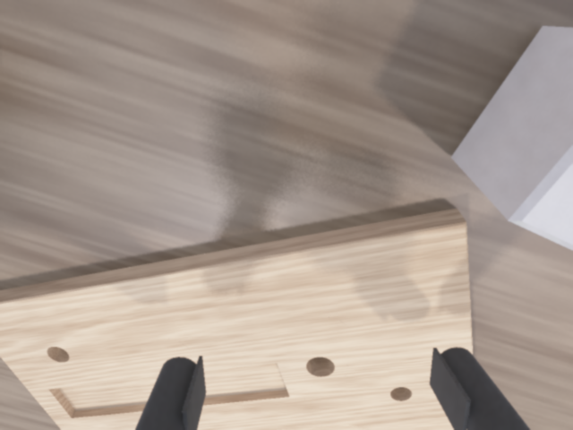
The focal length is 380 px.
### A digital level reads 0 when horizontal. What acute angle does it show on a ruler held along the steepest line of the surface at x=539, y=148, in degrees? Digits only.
90

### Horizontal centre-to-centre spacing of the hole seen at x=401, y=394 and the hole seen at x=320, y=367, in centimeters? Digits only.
3

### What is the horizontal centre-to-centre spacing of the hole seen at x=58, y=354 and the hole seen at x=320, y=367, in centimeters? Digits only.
10

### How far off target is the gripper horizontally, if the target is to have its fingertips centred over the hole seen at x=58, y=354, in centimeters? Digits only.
11

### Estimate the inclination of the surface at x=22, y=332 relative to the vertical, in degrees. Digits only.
90

